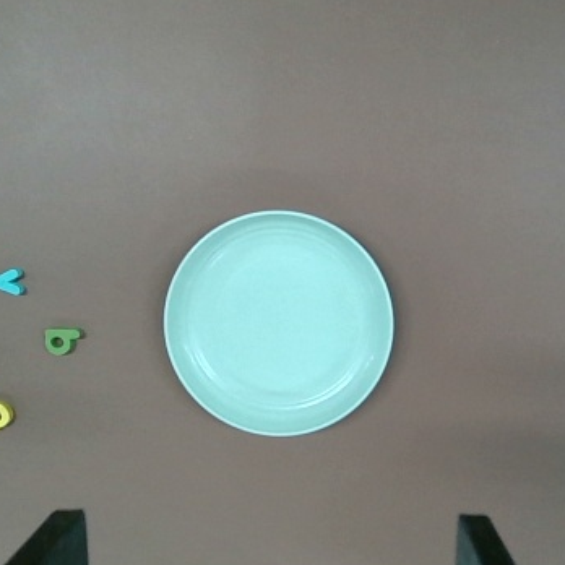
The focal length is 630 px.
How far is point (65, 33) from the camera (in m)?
0.53
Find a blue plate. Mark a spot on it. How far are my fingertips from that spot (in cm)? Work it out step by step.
Where the fingertips would meet: pixel (277, 528), depth: about 16.4 cm
Blue plate: pixel (276, 312), depth: about 56.0 cm
Forward = object depth - fingertip depth = 56.0 - 16.4 = 39.6 cm
Right of the fingertips: about -2.7 cm
Down from the fingertips: about -4.8 cm
Distance = sqrt(forward^2 + right^2 + down^2) = sqrt(39.6^2 + (-2.7)^2 + (-4.8)^2) = 40.0 cm
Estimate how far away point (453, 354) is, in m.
0.56
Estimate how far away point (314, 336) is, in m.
0.56
